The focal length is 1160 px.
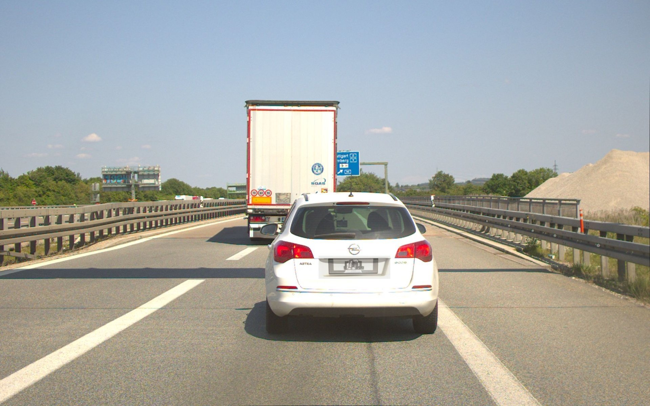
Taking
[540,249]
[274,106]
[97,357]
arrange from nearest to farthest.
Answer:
[97,357], [540,249], [274,106]

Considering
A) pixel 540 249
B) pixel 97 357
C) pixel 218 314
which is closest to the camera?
pixel 97 357

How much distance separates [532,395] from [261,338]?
3812mm

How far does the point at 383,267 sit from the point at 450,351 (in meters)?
0.98

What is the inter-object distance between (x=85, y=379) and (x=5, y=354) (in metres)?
1.91

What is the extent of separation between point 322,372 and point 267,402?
1.40 metres

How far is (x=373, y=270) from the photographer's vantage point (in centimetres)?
1076

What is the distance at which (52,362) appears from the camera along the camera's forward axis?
10109 millimetres

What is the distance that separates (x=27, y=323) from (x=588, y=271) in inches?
460

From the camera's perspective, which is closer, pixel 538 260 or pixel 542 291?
pixel 542 291

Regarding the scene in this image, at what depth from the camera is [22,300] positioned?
52.0 ft

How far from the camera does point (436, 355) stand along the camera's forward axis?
34.7 feet

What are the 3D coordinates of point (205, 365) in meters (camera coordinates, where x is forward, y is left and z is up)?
(10.11, 1.02, -1.44)

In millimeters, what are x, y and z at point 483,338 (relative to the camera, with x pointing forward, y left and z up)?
(11315, -1572, -1357)

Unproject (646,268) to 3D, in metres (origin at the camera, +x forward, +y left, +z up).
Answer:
(20.16, -5.63, -1.20)

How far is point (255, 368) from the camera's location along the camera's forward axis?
9.77 m

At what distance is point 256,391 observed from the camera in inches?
340

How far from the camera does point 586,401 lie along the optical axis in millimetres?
8186

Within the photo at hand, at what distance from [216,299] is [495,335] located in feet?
17.2

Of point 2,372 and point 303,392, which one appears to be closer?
point 303,392

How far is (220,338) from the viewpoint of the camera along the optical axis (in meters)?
11.7

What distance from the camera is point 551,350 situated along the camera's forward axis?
10860 mm
